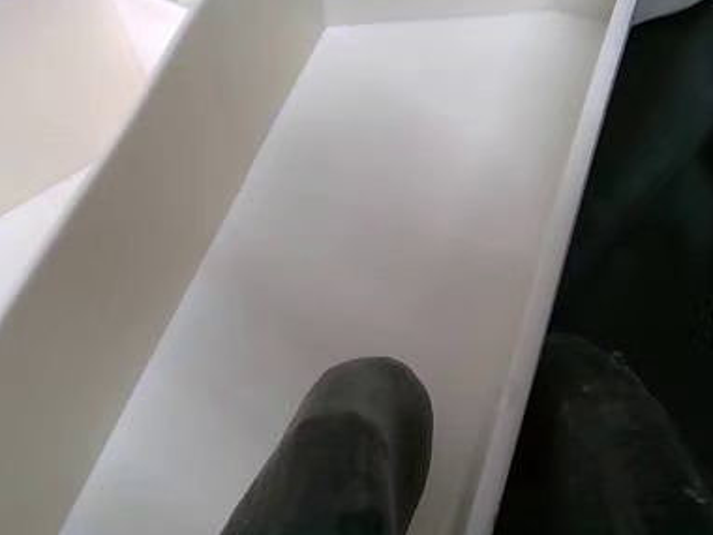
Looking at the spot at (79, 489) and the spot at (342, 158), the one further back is the spot at (342, 158).
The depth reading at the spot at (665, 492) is 6.2 cm.
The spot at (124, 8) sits 15.1 cm from the camera.
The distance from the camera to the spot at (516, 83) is 16.9 cm.
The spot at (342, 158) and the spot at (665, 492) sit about 11.3 cm from each other.
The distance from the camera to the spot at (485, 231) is 14.8 cm.
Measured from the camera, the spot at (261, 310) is 14.2 cm away.
